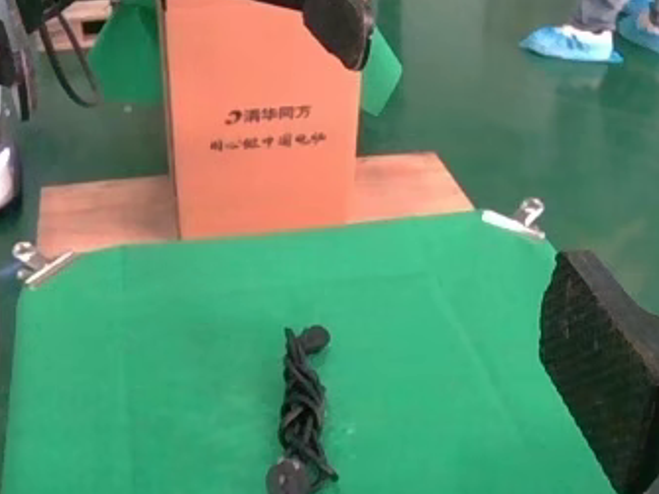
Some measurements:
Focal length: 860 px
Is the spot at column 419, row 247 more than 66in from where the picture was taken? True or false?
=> false
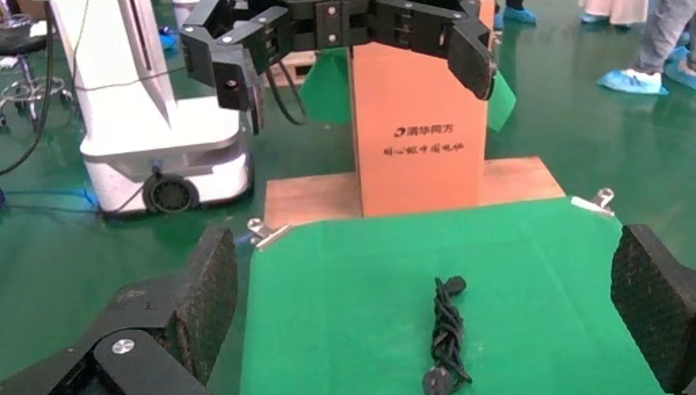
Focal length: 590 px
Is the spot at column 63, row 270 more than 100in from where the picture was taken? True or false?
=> false
